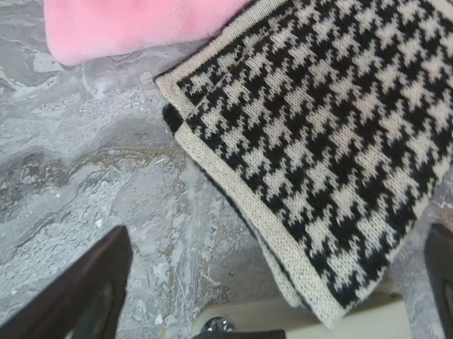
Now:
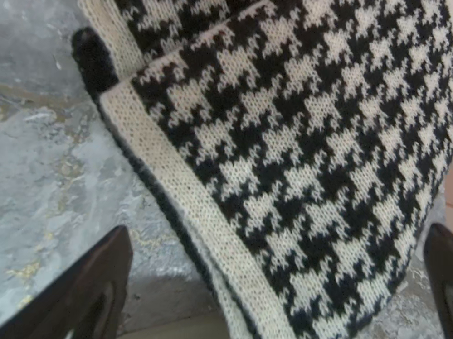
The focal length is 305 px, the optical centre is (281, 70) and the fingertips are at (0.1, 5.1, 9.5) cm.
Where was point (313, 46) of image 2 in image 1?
[281, 61]
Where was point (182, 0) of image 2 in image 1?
[210, 70]
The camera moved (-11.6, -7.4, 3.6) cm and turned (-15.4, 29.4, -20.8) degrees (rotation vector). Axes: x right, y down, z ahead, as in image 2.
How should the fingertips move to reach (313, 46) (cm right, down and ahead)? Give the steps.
In image 1: (281, 61)
Lens distortion: small
Without the rotation = (281, 61) rotated by (15.4, -29.4, 20.8) degrees = (129, -63)
Parallax in x = 129 - 313 = -184 px
Pixels from centre = 129 - 281 = -152 px
Depth = (focal length × move right - pixels from centre × move ahead) / parallax = (305 × (-11.6) - (-152) × 3.6) / (-184) = (-3538 - (-547.2)) / (-184) = -2990.8 / (-184) = 16.3 cm
Right of the camera = (x - centre x) × depth / focal length = (313 - 281) × 16.3 / 305 = 1.7 cm
Down from the camera = (y - centre y) × depth / focal length = (46 - 70) × 16.3 / 305 = -1.3 cm
From the fingertips = (right, down, depth) - fingertips = (1.7, -1.3, 16.3) - (0.1, 5.1, 9.5) = (1.6, -6.4, 6.8) cm
Is that point where the fingertips would close? no
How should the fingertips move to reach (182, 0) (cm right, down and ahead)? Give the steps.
In image 1: (210, 70)
Lens distortion: small
Without the rotation = (210, 70) rotated by (15.4, -29.4, 20.8) degrees = (19, -100)
Parallax in x = 19 - 182 = -163 px
Pixels from centre = 19 - 281 = -262 px
Depth = (focal length × move right - pixels from centre × move ahead) / parallax = (305 × (-11.6) - (-262) × 3.6) / (-163) = (-3538 - (-943.2)) / (-163) = -2594.8 / (-163) = 15.9 cm
Right of the camera ≈ -5.2 cm
Down from the camera ≈ -3.4 cm
From the fingertips = (right, down, depth) - fingertips = (-5.2, -3.4, 15.9) - (0.1, 5.1, 9.5) = (-5.3, -8.5, 6.4) cm
Is that point where the fingertips would close? no
